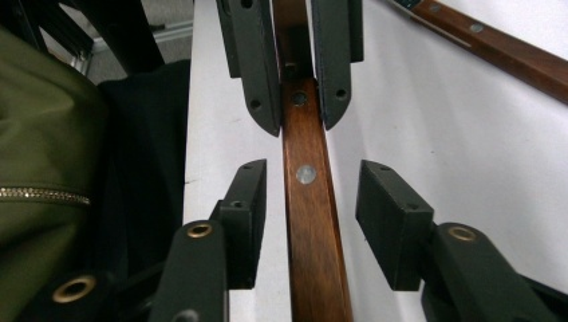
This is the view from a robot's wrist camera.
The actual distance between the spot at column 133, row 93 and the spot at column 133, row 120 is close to 3 cm.
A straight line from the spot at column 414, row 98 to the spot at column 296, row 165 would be 11 cm long.
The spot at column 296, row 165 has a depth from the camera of 8 cm.
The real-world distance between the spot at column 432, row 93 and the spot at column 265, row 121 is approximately 11 cm.
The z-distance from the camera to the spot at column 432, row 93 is 16 cm.
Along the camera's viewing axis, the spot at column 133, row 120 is 23 cm out.
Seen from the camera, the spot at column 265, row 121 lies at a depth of 9 cm.
